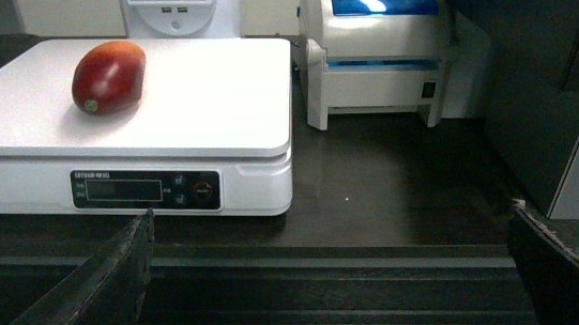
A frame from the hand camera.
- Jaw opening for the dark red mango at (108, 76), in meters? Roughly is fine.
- roughly 0.06m
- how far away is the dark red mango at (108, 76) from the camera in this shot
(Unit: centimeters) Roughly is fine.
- roughly 38cm
